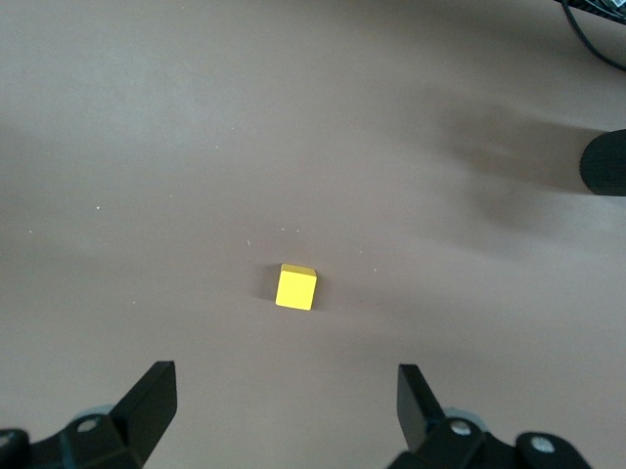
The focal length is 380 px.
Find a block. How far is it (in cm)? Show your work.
Pixel: (297, 286)
Edges: (293, 307), (300, 266)
Size in pixels = √((300 − 293)² + (307 − 266)²) = 42 px
Real size ≈ 5.9 cm
Depth = focal length × real size / size in pixels = 380 × 5.9 / 42 = 53.4 cm
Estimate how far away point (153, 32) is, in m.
0.509
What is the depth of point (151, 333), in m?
0.569
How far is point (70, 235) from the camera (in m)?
0.543
